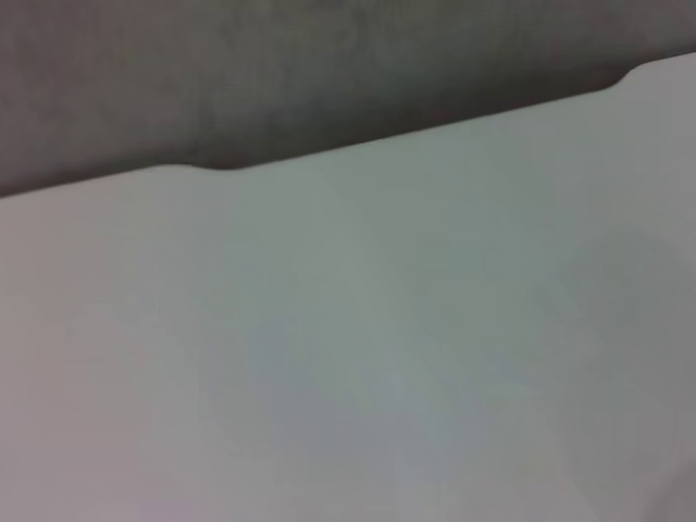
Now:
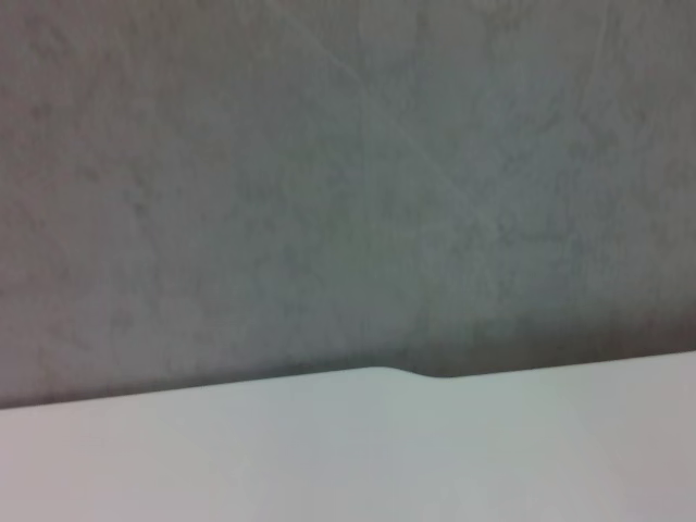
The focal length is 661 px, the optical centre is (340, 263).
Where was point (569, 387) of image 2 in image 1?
[361, 169]
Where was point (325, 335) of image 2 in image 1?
[98, 141]
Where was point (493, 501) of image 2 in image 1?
[272, 291]
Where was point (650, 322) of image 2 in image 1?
[446, 91]
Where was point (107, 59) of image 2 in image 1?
out of view
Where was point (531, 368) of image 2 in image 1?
[332, 152]
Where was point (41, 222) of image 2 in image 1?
out of view
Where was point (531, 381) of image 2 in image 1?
[325, 166]
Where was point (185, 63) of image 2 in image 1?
out of view
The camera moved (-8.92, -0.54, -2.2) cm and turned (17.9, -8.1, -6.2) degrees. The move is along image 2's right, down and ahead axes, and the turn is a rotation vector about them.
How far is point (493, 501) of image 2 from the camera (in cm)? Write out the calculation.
Match in image 1: (272, 291)
Lens distortion: small
Corrected for the turn = (272, 291) rotated by (-17.9, 8.1, 6.2) degrees = (350, 504)
Parallax in x = 350 - 493 = -143 px
Pixels from centre = 350 - 340 = 10 px
Depth = (focal length * move right - pixels from centre * move ahead) / parallax = (661 * (-8.92) - 10 * (-2.2)) / (-143) = (-5896.12 - (-22)) / (-143) = -5874.12 / (-143) = 41.1 cm
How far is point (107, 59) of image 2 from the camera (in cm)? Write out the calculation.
Match in image 1: out of view, so can't triangulate
Depth by eye: about 42.2 cm
